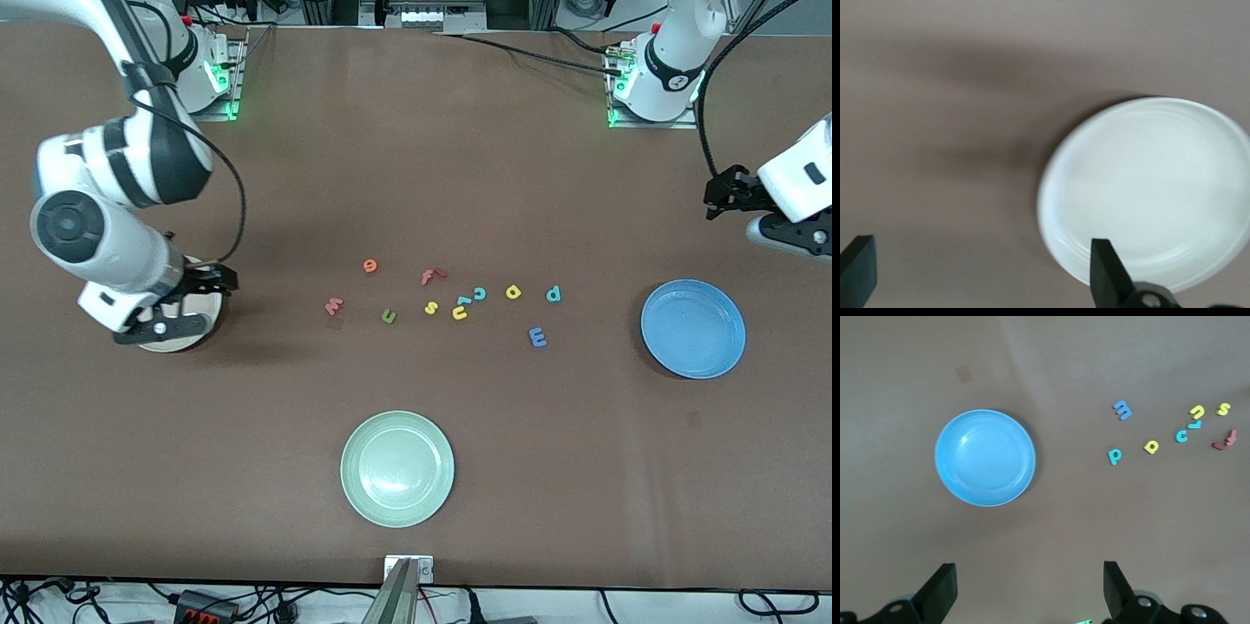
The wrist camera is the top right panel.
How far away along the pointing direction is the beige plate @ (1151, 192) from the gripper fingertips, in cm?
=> 17.6
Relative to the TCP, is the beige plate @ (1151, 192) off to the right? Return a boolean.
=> True
